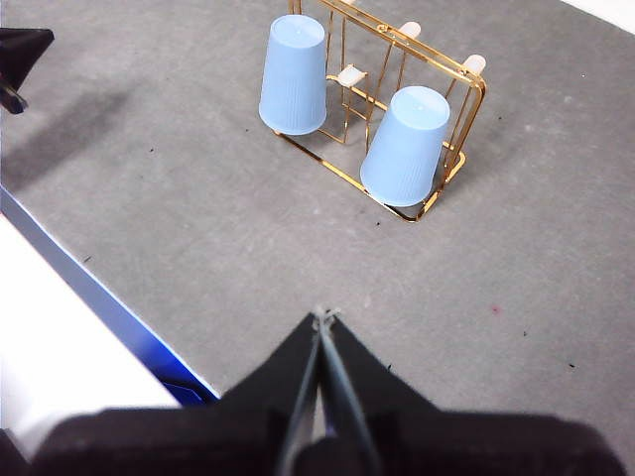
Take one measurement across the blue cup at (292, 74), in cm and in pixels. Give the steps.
Real size ≈ 6.5 cm
Edge pixels: (263, 74), (324, 74)
Size in the image = 324 - 263 = 61 px
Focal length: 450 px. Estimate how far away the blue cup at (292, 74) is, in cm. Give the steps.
Depth = focal length * real size / size in the image = 450 * 6.5 / 61 = 48.0 cm
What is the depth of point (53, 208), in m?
0.520
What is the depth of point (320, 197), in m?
0.539
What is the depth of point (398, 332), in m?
0.468
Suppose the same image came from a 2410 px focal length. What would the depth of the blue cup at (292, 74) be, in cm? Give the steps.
Depth = focal length * real size / size in the image = 2410 * 6.5 / 61 = 256.8 cm
